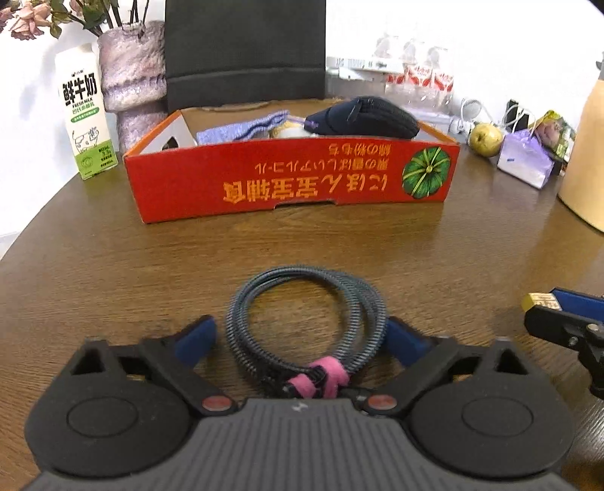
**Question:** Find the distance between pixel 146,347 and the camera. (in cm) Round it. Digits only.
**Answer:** 8

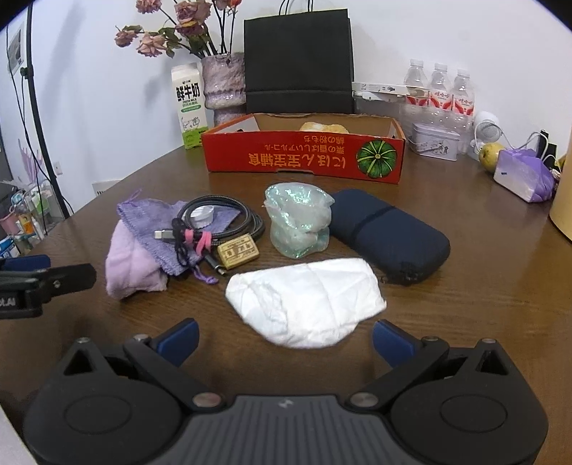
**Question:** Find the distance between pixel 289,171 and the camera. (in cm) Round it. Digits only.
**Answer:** 42

